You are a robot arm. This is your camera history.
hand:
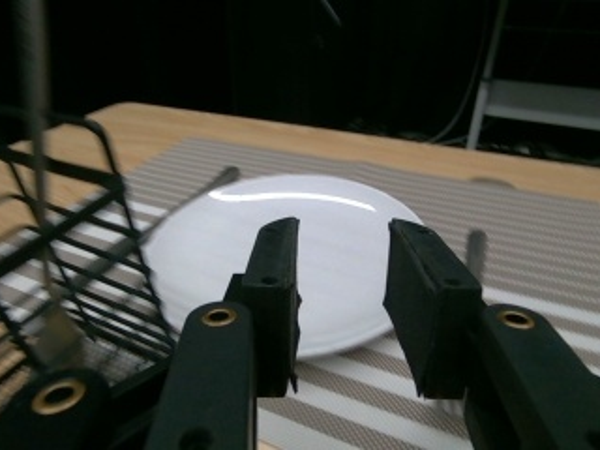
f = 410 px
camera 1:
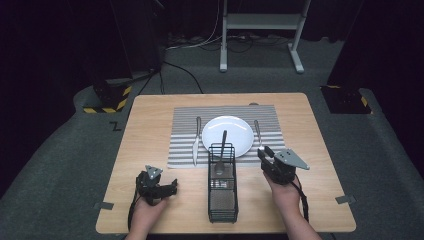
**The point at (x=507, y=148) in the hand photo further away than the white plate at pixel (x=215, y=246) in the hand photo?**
Yes

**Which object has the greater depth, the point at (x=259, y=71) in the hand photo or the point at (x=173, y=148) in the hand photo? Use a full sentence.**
Ranking the point at (x=259, y=71) in the hand photo and the point at (x=173, y=148) in the hand photo by depth, the farther comes out as the point at (x=259, y=71) in the hand photo.

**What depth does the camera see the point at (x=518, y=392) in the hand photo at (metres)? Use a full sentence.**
The distance from the camera to the point at (x=518, y=392) in the hand photo is 0.055 m.

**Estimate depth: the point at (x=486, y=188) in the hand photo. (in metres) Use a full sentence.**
The estimated depth of the point at (x=486, y=188) in the hand photo from the camera is 0.380 m.

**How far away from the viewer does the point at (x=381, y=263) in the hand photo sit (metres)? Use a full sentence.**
The image puts the point at (x=381, y=263) in the hand photo at a depth of 0.289 m.

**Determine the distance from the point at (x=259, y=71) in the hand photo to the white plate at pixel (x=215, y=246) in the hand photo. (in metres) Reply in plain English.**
Straight-line distance, the point at (x=259, y=71) in the hand photo to the white plate at pixel (x=215, y=246) in the hand photo: 1.334 m.

